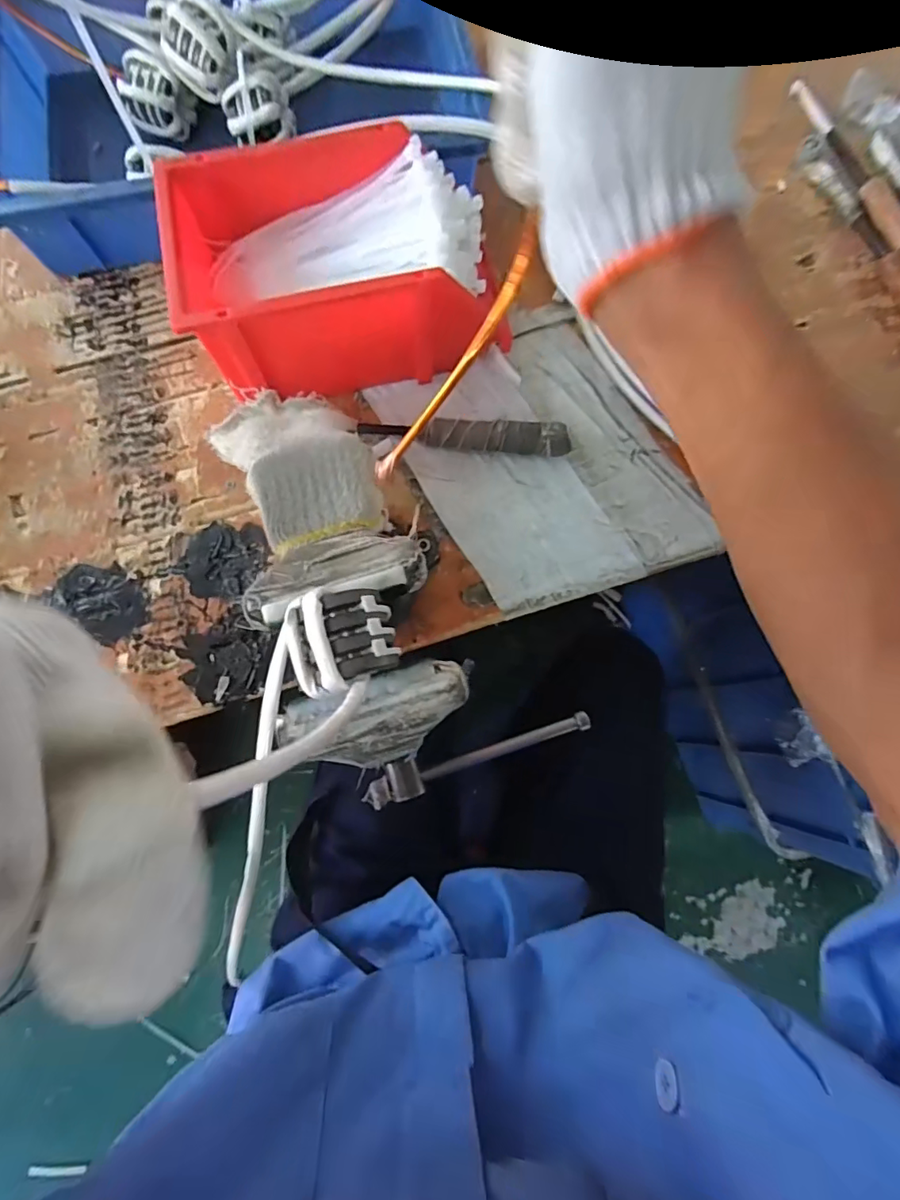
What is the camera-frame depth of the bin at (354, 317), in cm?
43.3
